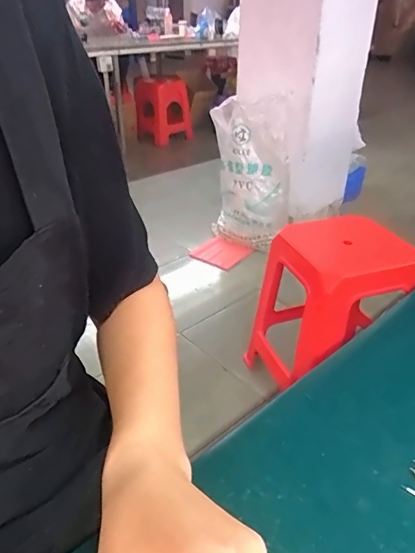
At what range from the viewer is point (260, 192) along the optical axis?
5.878 feet

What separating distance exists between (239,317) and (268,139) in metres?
0.72

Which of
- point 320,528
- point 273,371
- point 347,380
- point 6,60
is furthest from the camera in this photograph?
point 273,371

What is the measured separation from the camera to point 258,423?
0.990 feet

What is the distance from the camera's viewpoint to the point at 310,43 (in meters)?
1.57

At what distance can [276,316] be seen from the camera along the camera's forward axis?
1335mm

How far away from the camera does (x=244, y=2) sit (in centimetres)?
171.1

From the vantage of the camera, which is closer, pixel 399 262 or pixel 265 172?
pixel 399 262

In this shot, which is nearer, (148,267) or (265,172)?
(148,267)

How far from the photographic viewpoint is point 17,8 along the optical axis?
20.7 cm

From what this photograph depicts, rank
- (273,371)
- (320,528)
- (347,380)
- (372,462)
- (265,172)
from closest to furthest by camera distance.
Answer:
(320,528)
(372,462)
(347,380)
(273,371)
(265,172)

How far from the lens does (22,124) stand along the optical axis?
217 mm

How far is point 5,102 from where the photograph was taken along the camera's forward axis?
8.23 inches

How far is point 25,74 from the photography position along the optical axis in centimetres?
21.2

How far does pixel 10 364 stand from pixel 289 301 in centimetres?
138.7

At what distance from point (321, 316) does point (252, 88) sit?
3.619ft

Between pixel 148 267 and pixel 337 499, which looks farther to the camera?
pixel 148 267

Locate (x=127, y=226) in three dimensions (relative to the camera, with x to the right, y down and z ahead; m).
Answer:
(-0.060, -0.038, 0.324)

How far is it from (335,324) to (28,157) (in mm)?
847

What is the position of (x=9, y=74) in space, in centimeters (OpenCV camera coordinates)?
(-9.5, -9.7, 20.7)

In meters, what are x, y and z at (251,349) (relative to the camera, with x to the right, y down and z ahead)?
(0.138, 0.230, 1.366)

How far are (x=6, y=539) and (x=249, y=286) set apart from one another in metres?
1.45

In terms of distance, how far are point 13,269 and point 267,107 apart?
1615mm
